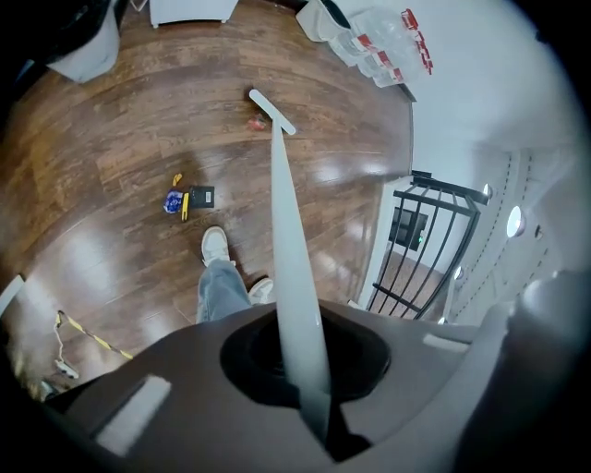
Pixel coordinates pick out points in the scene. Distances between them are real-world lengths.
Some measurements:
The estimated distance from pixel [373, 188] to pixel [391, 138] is 662 millimeters.
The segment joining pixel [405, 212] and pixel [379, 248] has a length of 6173 millimeters.
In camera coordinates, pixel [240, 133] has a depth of 438 millimeters.
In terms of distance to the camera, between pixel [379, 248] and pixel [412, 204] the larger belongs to pixel [412, 204].
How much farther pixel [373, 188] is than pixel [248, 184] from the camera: 641 millimeters.
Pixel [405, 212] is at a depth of 5856 millimeters.
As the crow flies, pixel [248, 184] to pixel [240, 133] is 201 millimeters.
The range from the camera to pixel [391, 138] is 1137 millimeters.
